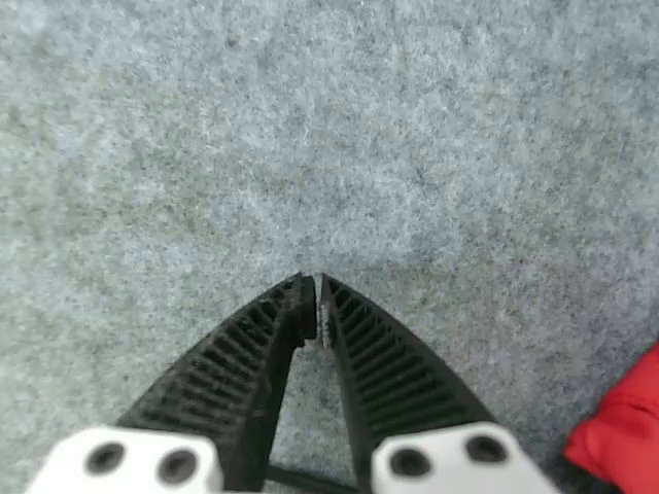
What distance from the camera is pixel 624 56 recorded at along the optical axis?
142mm

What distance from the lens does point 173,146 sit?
13.1 centimetres

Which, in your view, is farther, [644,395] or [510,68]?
[510,68]

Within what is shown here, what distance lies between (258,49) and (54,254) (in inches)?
3.15

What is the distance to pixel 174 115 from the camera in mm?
130

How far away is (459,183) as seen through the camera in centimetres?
13.9

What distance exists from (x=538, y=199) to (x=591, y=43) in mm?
49

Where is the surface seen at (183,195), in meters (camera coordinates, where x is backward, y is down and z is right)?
(-0.131, -0.013, -0.039)

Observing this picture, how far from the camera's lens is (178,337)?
0.132 m

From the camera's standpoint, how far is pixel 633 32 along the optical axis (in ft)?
0.465

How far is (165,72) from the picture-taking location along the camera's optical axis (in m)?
0.130

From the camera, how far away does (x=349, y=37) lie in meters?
0.134

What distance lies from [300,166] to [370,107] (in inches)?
1.04

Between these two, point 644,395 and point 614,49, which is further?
point 614,49

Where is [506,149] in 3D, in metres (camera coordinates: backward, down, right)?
(-0.140, -0.027, 0.054)

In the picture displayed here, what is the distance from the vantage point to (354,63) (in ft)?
0.440

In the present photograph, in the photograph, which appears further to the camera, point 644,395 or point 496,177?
point 496,177

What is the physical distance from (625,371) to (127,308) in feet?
0.495

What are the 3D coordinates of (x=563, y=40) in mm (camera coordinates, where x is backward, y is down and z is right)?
(-140, -60, 72)

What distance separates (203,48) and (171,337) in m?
0.081

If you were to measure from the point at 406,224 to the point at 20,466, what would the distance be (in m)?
0.128
